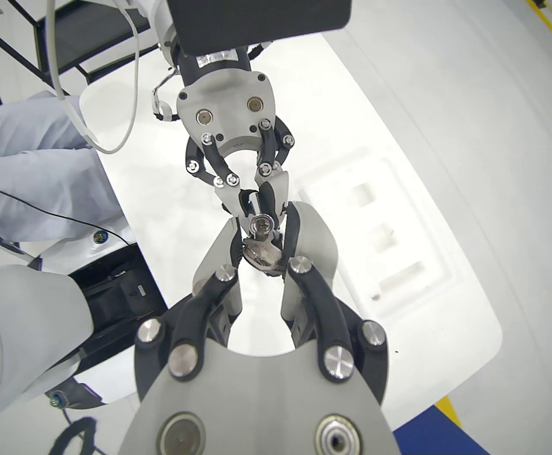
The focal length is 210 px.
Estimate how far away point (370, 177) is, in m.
0.417
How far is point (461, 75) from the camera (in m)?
1.175
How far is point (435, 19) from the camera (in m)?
1.232
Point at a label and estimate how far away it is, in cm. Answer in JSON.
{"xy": [204, 60], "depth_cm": 14.7}
